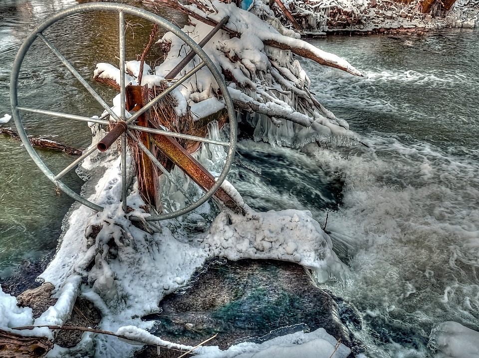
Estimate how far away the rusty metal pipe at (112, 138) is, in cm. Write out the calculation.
Endpoints: (125, 122), (98, 150)
Actual size ~ 21.9 cm
Apparent size = sqrt((125 - 98)**2 + (150 - 122)**2) = 39 px
Focal length ~ 390 px
Depth = focal length * actual size / apparent size = 390 * 21.9 / 39 = 219.0 cm
